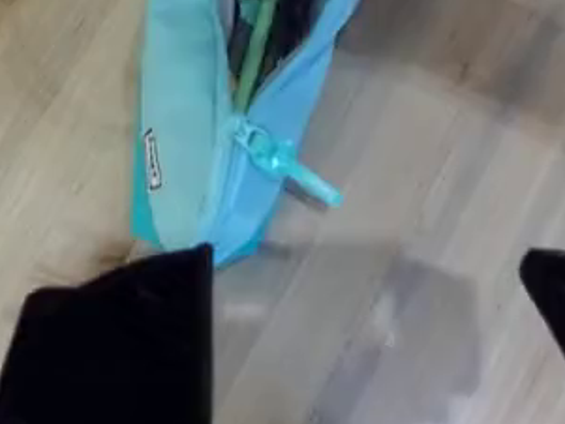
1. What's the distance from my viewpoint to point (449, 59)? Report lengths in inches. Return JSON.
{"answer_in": 17.2}
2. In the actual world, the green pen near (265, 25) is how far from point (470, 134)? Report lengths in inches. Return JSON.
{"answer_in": 5.6}
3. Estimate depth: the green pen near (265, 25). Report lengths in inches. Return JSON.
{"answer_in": 15.8}
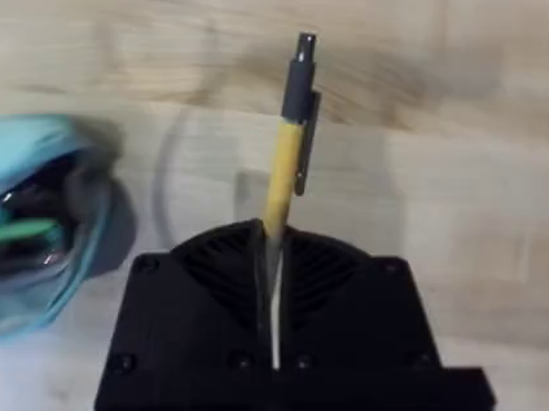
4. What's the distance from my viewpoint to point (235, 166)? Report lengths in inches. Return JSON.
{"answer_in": 12.1}
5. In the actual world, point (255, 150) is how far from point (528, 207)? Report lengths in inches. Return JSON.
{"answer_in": 7.3}
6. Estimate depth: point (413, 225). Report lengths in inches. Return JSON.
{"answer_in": 12.6}
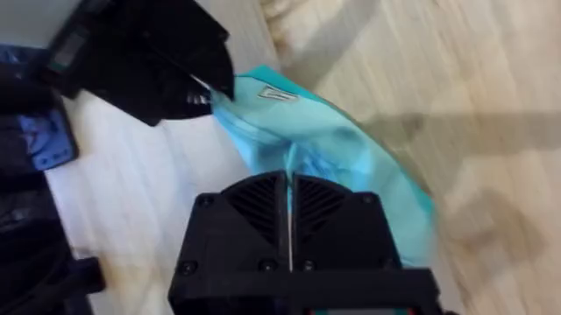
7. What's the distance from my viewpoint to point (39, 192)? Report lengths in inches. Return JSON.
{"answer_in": 61.1}
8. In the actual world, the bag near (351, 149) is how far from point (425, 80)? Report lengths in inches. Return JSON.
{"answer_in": 4.1}
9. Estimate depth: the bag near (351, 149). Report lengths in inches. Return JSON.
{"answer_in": 9.4}
